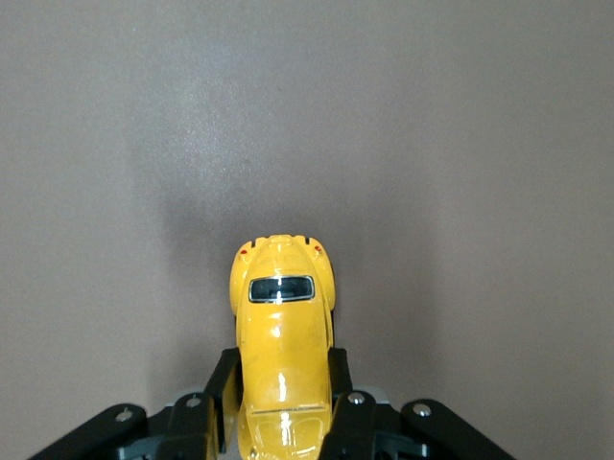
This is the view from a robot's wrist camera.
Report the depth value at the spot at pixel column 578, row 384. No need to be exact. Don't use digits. twenty centimetres
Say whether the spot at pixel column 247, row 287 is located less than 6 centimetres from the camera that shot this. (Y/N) N
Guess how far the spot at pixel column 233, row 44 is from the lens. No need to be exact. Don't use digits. eighteen centimetres
